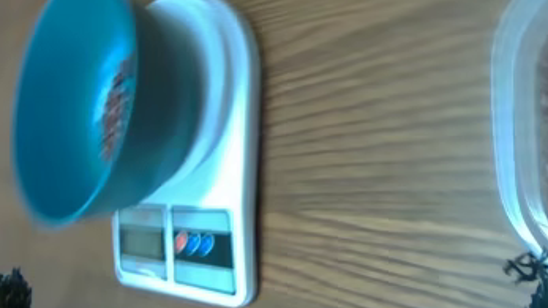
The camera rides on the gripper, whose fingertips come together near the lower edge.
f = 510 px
Q: How far should the hand move laterally to line up with the bowl at column 82, row 180?
A: Left 15.2 cm.
Q: can u tell if the scale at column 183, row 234 is left or right of gripper
A: Left.
Q: Still short of the bowl at column 82, row 180 after the jaws advance 50 cm straight ahead? Write 1 for yes and 0 for no.
A: 0
Q: Still short of the scale after the jaws advance 10 cm straight ahead? Write 1 for yes and 0 for no.
A: 1
